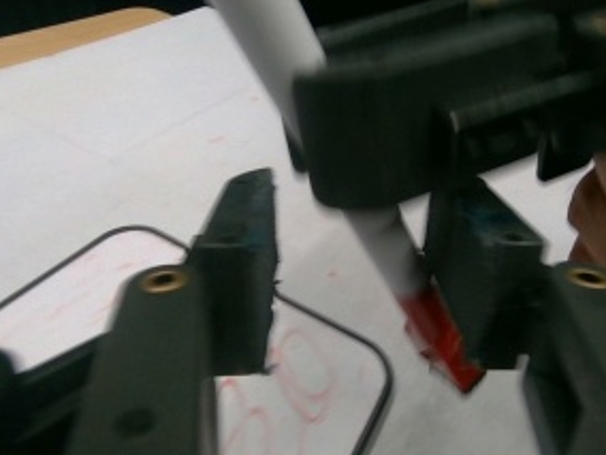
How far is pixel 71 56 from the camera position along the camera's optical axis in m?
0.410

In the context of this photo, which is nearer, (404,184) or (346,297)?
(404,184)

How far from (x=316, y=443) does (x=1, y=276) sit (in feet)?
0.538

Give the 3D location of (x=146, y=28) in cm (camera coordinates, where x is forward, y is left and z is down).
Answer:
(48.3, 15.9, -20.2)

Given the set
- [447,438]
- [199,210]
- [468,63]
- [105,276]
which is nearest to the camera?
[468,63]

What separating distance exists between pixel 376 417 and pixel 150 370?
14.8cm

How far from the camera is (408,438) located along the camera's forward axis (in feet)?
0.592

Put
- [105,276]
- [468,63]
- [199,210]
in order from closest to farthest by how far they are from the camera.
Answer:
[468,63] < [105,276] < [199,210]

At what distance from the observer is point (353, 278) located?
24.5cm

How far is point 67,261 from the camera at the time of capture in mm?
230

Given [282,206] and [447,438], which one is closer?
[447,438]

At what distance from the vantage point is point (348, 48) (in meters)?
0.078

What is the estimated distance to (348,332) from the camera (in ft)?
0.699

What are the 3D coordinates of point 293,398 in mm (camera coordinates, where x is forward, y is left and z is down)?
(186, 4, 69)

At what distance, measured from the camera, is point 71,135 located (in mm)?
318

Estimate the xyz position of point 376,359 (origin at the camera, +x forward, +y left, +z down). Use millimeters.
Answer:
(204, -33, 59)

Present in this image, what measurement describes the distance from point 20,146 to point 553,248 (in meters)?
0.344

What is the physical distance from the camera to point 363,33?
0.265 feet

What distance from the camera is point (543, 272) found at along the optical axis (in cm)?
7.3

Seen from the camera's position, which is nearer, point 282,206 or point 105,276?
point 105,276

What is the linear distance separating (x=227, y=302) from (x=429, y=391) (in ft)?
0.492

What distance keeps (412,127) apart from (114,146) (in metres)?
0.285
